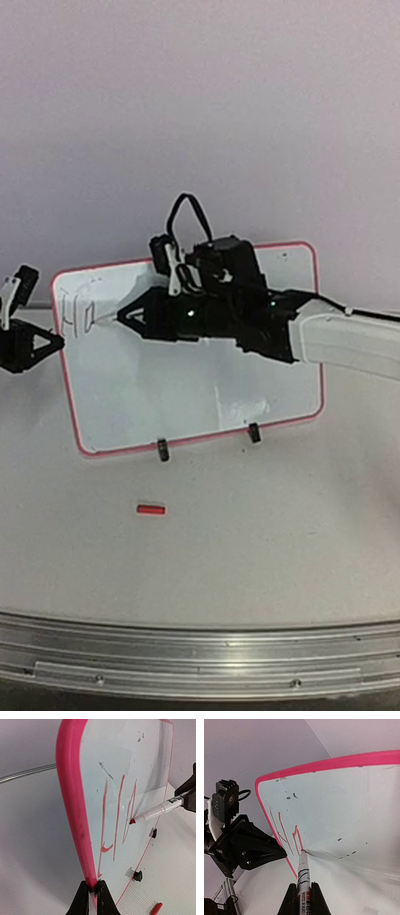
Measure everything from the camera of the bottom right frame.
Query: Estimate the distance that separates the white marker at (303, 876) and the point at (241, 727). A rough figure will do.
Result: 20 inches
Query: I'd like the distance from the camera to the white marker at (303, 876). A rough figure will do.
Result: 4 inches
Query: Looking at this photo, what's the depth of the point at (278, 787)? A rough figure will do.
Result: 5 inches
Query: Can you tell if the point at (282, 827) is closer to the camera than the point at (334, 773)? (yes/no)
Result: no
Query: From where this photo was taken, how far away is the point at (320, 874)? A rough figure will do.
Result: 6 inches
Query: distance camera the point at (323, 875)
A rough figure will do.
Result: 6 inches
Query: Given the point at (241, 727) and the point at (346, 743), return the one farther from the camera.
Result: the point at (346, 743)
